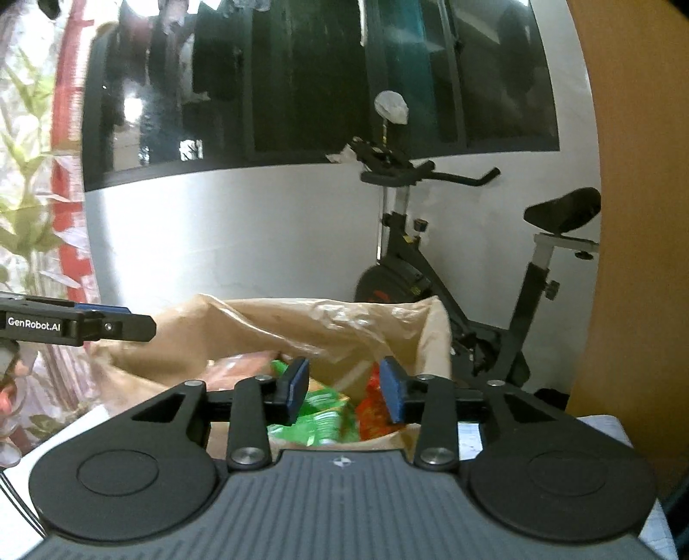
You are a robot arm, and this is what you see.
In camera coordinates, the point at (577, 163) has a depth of 87 cm.
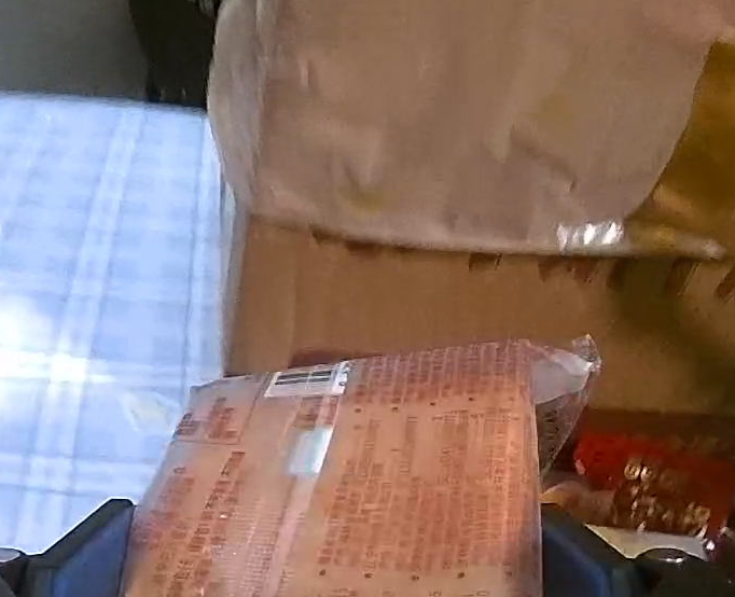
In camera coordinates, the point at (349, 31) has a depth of 18 cm.
